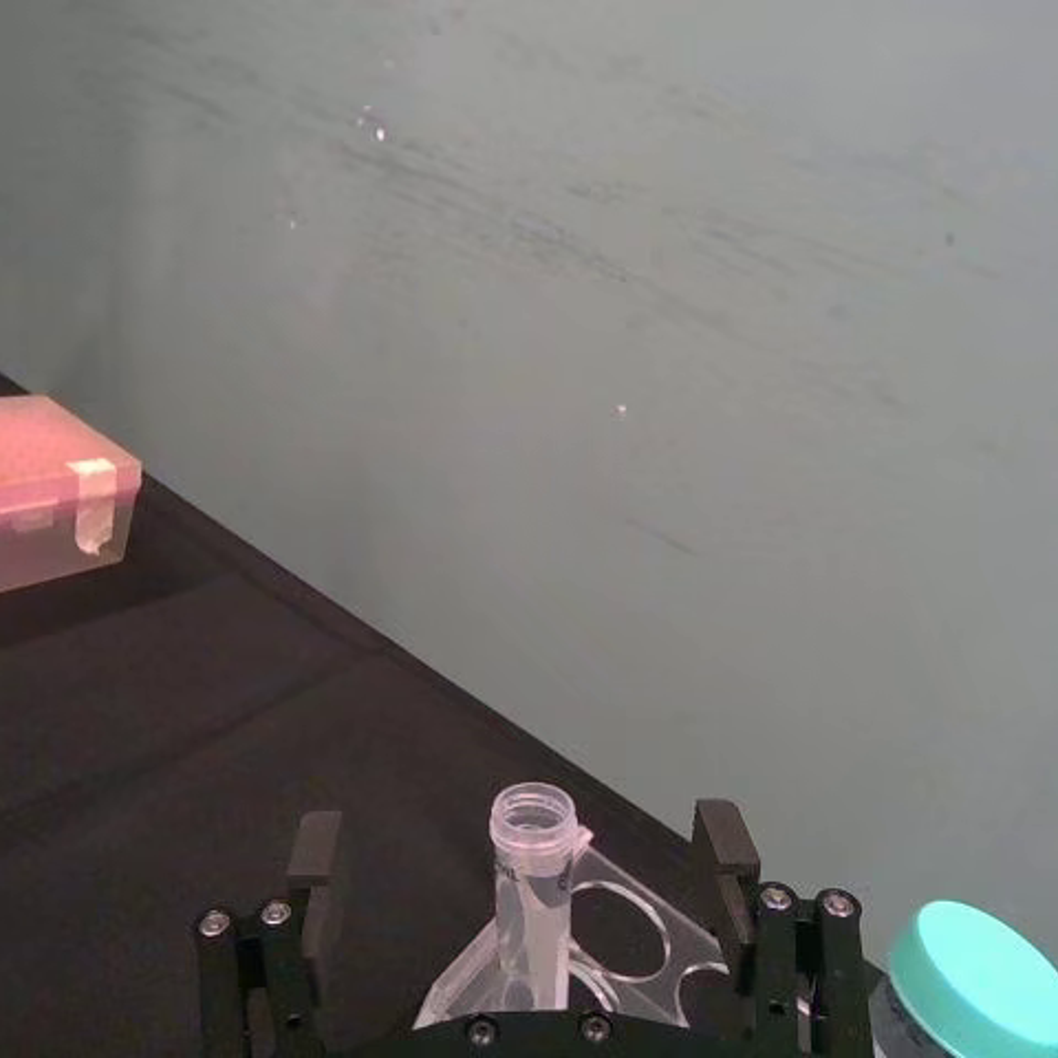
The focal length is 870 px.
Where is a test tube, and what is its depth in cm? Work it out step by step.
Location: (532, 816)
Endpoints: (497, 897), (570, 894)
Size in the image = √((570 − 497)² + (897 − 894)²) = 73 px
True size ≈ 1.5 cm
Distance from the camera = focal length × true size / size in the image = 870 × 1.5 / 73 = 17.9 cm
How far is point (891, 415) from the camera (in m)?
0.618
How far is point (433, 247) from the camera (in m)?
0.780
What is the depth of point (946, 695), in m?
0.645
